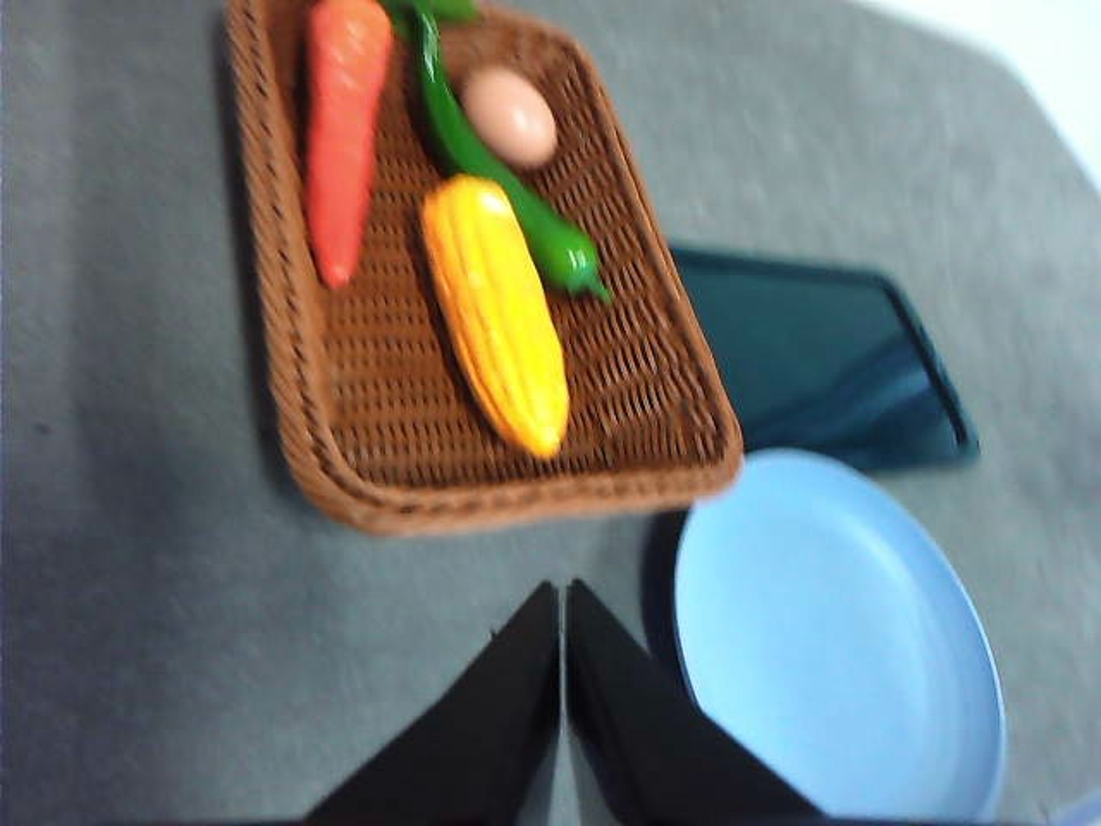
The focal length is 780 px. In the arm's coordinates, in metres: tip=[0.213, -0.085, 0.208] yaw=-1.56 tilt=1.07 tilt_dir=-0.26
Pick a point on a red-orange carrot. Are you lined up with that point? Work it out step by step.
Red-orange carrot: pixel (343, 123)
Where the gripper would land if lowered vertically: (320, 820)
Offset right in the picture ~ -0.053 m, after correcting for the viewing angle (in raw pixels, the point is right of the landing spot)
Offset up in the picture ~ 0.266 m
Picture right, in the arm's axes = (cos(yaw), sin(yaw)) = (cos(-1.56), sin(-1.56)) = (0.011, -1.000)
Picture up, in the arm's axes = (-sin(yaw), cos(yaw)) = (1.000, 0.011)
Move = offset right * picture right + offset up * picture up = -0.053 * (0.011, -1.000) + 0.266 * (1.000, 0.011) = (0.265, 0.056) m
Goal = tip + move = (0.213, -0.085) + (0.265, 0.056) = (0.478, -0.029) m
Length of the move = sqrt(0.265**2 + 0.056**2) = 0.271 m
Lined up (within 0.02 m)? 0.271 >= 0.02, so no
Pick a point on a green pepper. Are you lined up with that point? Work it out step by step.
Green pepper: pixel (554, 241)
Where the gripper would land if lowered vertically: (320, 820)
Offset right in the picture ~ 0.056 m
Offset up in the picture ~ 0.251 m
Picture right, in the arm's axes = (cos(yaw), sin(yaw)) = (cos(-1.56), sin(-1.56)) = (0.011, -1.000)
Picture up, in the arm's axes = (-sin(yaw), cos(yaw)) = (1.000, 0.011)
Move = offset right * picture right + offset up * picture up = 0.056 * (0.011, -1.000) + 0.251 * (1.000, 0.011) = (0.252, -0.053) m
Goal = tip + move = (0.213, -0.085) + (0.252, -0.053) = (0.465, -0.138) m
Length of the move = sqrt(0.252**2 + (-0.053)**2) = 0.258 m
Lined up (within 0.02 m)? 0.258 >= 0.02, so no
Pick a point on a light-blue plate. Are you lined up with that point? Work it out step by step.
Light-blue plate: pixel (833, 627)
Where the gripper would land if lowered vertically: (320, 820)
Offset right in the picture ~ 0.242 m
Offset up in the picture ~ 0.106 m
Picture right, in the arm's axes = (cos(yaw), sin(yaw)) = (cos(-1.56), sin(-1.56)) = (0.011, -1.000)
Picture up, in the arm's axes = (-sin(yaw), cos(yaw)) = (1.000, 0.011)
Move = offset right * picture right + offset up * picture up = 0.242 * (0.011, -1.000) + 0.106 * (1.000, 0.011) = (0.109, -0.241) m
Goal = tip + move = (0.213, -0.085) + (0.109, -0.241) = (0.322, -0.326) m
Length of the move = sqrt(0.109**2 + (-0.241)**2) = 0.265 m
Lined up (within 0.02 m)? 0.265 >= 0.02, so no
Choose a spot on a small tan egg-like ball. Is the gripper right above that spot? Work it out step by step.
Small tan egg-like ball: pixel (510, 116)
Where the gripper would land if lowered vertically: (320, 820)
Offset right in the picture ~ 0.026 m
Offset up in the picture ~ 0.328 m
Picture right, in the arm's axes = (cos(yaw), sin(yaw)) = (cos(-1.56), sin(-1.56)) = (0.011, -1.000)
Picture up, in the arm's axes = (-sin(yaw), cos(yaw)) = (1.000, 0.011)
Move = offset right * picture right + offset up * picture up = 0.026 * (0.011, -1.000) + 0.328 * (1.000, 0.011) = (0.328, -0.022) m
Goal = tip + move = (0.213, -0.085) + (0.328, -0.022) = (0.541, -0.107) m
Length of the move = sqrt(0.328**2 + (-0.022)**2) = 0.329 m
Lined up (within 0.02 m)? 0.329 >= 0.02, so no
